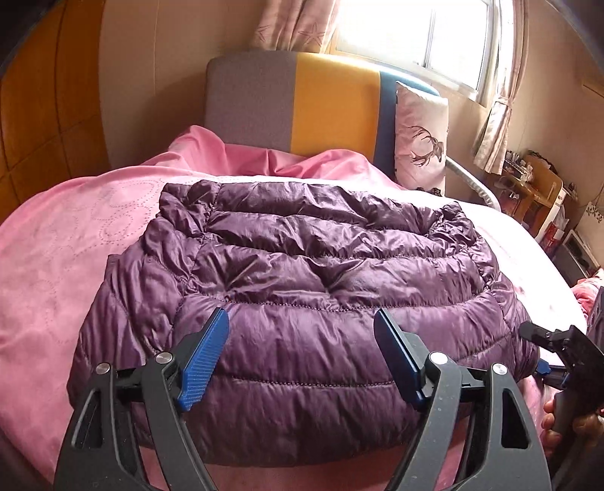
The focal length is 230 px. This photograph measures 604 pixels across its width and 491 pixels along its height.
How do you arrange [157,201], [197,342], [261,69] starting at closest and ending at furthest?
1. [197,342]
2. [157,201]
3. [261,69]

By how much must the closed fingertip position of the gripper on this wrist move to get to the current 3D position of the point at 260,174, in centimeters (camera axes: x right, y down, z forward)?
(-16.3, -33.8, 74.5)

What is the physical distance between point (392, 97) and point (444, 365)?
1.132 meters

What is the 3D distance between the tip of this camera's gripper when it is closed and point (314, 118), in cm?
95.4

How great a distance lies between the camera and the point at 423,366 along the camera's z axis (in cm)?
6.7

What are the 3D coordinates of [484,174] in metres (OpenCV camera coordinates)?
(1.521, -0.638, 1.408)

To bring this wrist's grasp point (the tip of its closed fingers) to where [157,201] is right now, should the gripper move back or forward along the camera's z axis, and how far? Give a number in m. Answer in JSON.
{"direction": "forward", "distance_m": 0.211}

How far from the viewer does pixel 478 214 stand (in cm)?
45.0

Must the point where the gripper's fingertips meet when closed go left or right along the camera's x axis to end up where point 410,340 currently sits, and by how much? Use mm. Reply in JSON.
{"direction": "right", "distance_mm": 44}

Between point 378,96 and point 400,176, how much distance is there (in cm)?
39.3

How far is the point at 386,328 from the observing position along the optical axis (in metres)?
0.095

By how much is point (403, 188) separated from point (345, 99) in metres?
0.466

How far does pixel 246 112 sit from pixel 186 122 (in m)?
0.485

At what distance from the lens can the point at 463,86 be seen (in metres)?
1.021

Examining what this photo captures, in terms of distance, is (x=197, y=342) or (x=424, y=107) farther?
(x=424, y=107)

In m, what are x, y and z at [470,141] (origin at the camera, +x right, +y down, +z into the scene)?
(1.263, -0.823, 1.253)

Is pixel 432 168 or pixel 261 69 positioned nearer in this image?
pixel 261 69

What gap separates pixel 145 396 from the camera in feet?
0.160

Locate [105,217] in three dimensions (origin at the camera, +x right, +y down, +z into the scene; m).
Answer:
(-0.353, -0.061, 0.303)

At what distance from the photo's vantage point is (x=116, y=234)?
0.896 feet

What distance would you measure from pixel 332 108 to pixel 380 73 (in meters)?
0.322

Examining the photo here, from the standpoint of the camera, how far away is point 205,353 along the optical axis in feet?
0.261

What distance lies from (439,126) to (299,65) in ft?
2.275

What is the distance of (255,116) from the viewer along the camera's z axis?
84.0 centimetres

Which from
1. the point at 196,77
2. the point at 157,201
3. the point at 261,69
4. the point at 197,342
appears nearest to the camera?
the point at 197,342

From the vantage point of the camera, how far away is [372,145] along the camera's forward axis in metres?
0.962

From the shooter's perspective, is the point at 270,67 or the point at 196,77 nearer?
the point at 270,67
